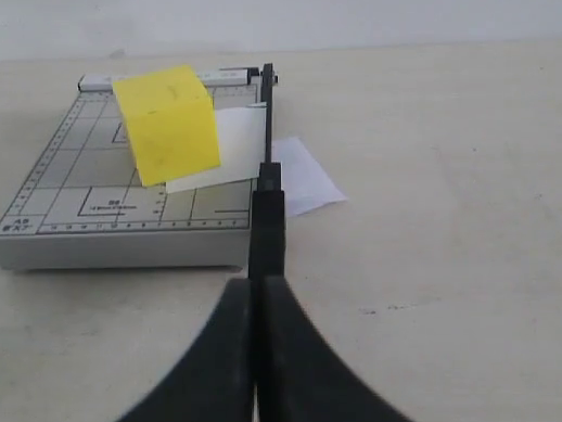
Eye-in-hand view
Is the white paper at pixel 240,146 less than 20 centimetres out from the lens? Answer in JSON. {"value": false}
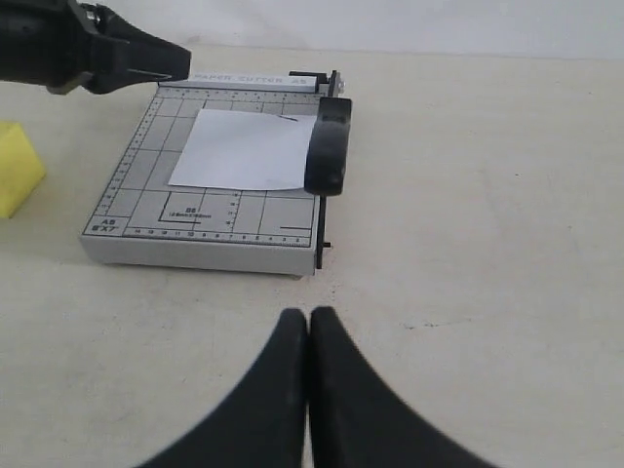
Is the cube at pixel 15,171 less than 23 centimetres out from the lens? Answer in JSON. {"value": false}
